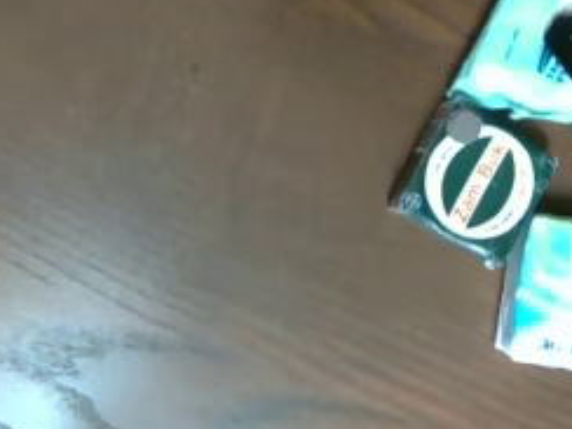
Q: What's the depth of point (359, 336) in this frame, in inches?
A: I'd estimate 15.8 inches.
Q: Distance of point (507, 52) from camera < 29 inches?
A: Yes.
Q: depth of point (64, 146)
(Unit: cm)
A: Estimated at 37.9 centimetres.
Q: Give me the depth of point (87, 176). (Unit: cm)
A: I'd say 38.2 centimetres.
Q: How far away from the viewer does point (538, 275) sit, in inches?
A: Approximately 15.0 inches.
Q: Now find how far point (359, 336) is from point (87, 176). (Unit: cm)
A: Looks like 16.1 centimetres.
